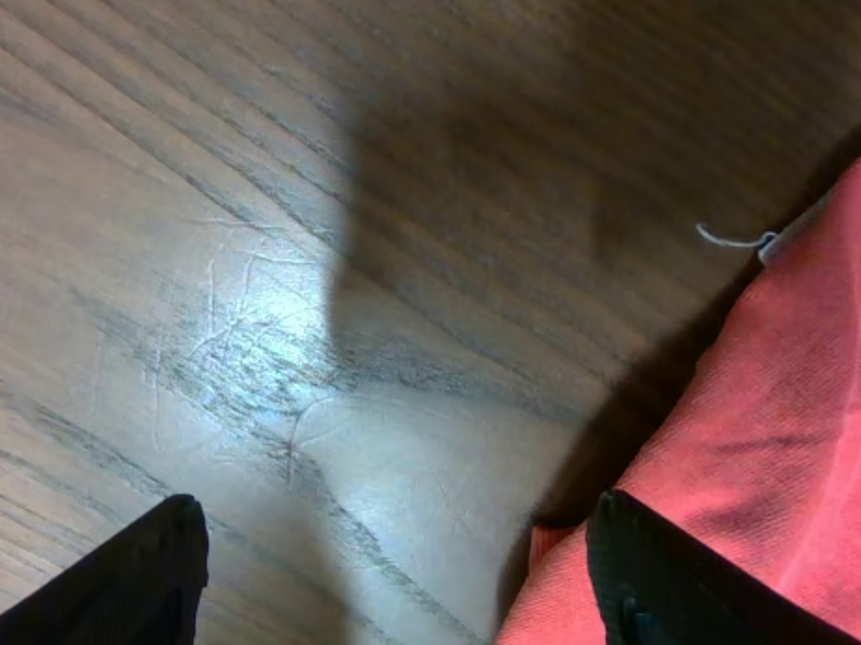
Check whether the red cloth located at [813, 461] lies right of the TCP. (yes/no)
yes

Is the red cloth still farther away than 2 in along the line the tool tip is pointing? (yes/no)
no

